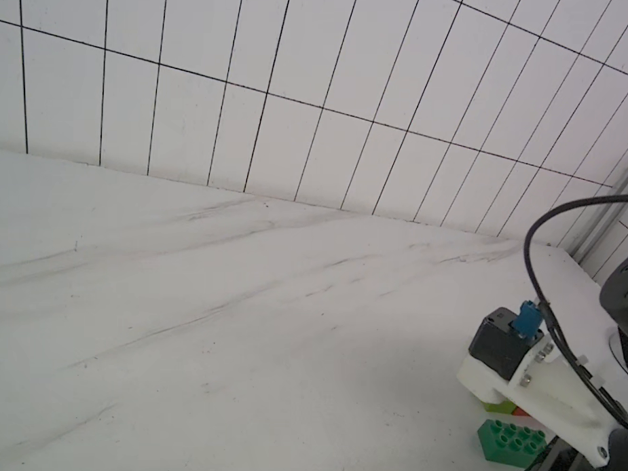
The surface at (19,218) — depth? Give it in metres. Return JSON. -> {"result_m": 0.435}
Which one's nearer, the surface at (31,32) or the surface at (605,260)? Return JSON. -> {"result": "surface at (31,32)"}
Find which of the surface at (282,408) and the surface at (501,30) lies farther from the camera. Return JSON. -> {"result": "surface at (501,30)"}
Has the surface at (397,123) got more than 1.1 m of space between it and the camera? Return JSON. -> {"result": false}
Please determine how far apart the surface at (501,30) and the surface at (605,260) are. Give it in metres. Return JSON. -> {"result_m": 0.481}
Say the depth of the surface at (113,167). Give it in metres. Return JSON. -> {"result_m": 0.599}
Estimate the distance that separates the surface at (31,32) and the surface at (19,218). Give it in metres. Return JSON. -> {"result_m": 0.196}
